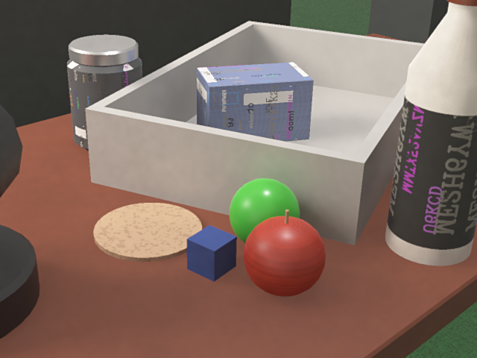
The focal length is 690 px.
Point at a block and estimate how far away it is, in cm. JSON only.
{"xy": [212, 253], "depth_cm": 50.9}
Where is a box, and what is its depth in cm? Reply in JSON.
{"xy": [256, 100], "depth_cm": 72.2}
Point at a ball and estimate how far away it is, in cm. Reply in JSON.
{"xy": [260, 205], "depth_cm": 52.9}
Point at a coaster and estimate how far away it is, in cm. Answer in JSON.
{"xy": [146, 232], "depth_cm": 57.3}
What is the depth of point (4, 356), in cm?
44.0
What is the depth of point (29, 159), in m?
0.70
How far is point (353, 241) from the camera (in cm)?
56.9
